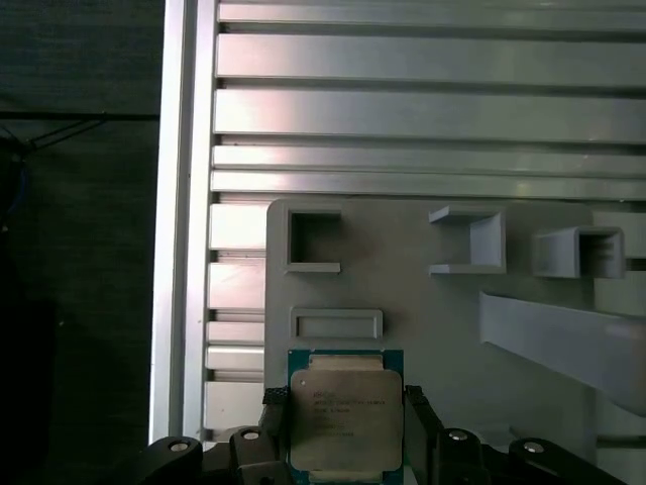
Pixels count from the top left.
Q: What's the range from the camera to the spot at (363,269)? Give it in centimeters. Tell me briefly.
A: Roughly 26.3 centimeters.
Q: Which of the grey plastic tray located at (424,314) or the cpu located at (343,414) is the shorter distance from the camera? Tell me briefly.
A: The cpu.
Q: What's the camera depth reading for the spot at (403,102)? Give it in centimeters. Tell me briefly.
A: Maybe 27.5 centimeters.
